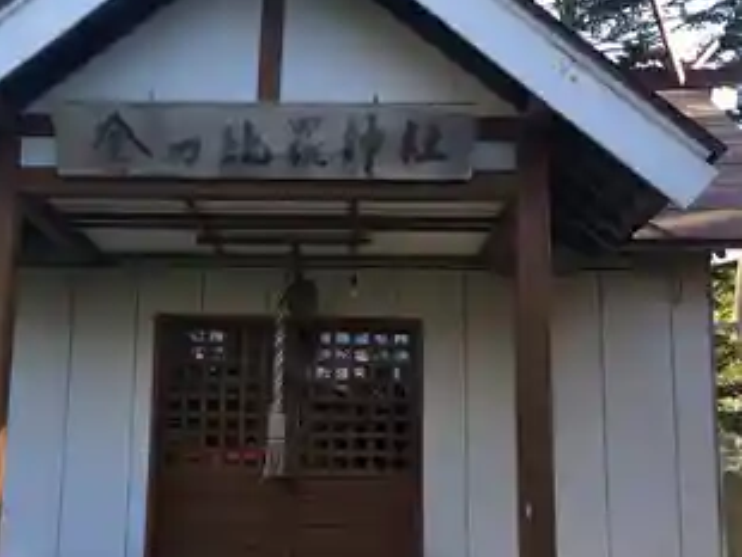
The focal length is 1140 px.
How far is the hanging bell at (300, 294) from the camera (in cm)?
749.4
